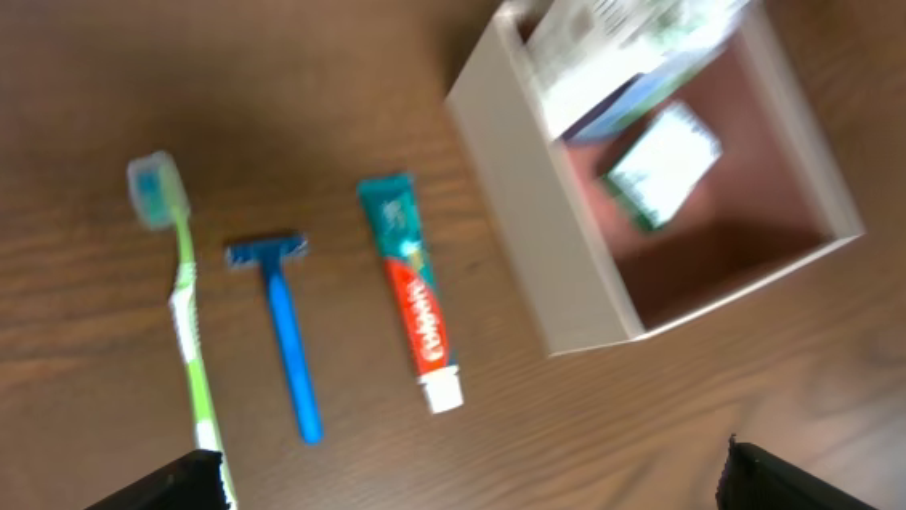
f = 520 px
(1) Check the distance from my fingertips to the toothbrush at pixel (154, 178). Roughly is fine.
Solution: 26 cm.
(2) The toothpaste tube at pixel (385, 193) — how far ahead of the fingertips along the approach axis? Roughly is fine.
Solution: 24 cm.
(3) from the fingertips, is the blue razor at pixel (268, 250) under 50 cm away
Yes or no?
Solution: Yes.
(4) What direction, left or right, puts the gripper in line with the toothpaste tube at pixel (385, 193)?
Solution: Left.
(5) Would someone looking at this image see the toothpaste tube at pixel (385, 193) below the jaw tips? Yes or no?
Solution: No.
